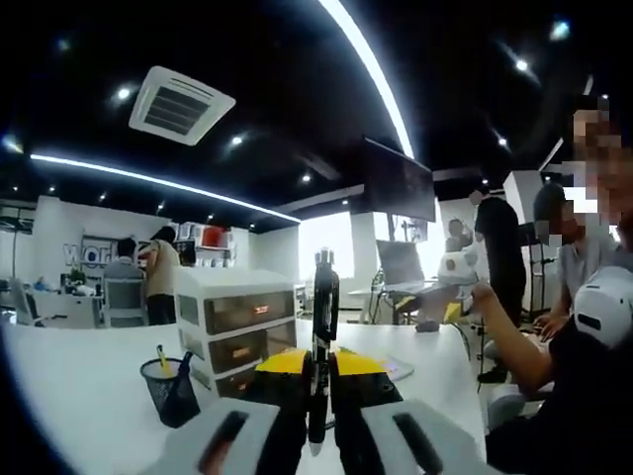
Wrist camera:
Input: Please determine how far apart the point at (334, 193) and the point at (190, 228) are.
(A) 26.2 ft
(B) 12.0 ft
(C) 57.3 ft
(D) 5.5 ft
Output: B
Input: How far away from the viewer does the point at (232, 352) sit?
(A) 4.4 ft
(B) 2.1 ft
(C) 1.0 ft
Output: C
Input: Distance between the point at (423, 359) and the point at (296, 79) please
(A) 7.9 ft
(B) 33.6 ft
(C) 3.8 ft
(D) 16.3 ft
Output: A
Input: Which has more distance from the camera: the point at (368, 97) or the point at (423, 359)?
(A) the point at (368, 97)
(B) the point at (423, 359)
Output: A
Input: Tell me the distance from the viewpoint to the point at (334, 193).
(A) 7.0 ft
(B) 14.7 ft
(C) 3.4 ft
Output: B
